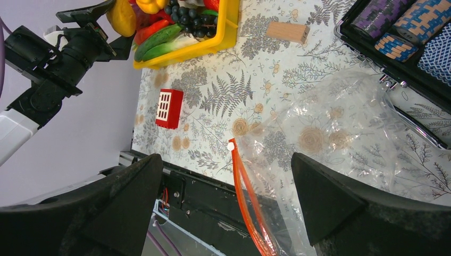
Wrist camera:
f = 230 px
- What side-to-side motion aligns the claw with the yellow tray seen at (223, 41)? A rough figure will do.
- 9 millimetres to the left
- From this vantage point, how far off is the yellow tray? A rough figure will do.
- about 454 millimetres
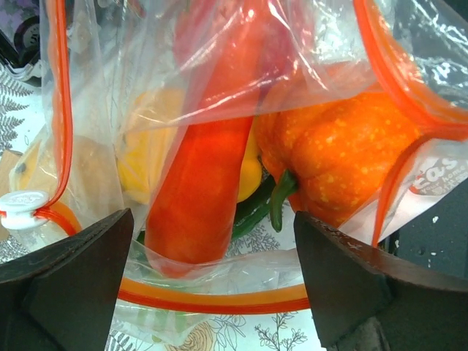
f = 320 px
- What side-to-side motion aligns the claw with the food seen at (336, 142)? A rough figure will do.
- 49 millimetres to the right
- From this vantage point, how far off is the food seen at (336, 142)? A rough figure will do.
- about 123 millimetres
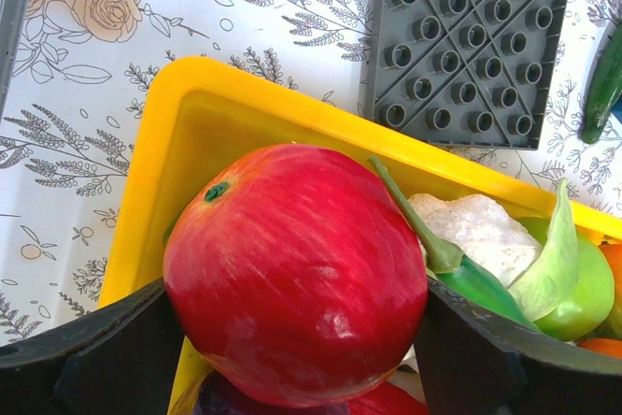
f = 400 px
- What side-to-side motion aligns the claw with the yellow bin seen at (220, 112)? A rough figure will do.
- 32 millimetres to the left
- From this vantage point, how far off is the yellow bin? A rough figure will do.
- about 167 millimetres
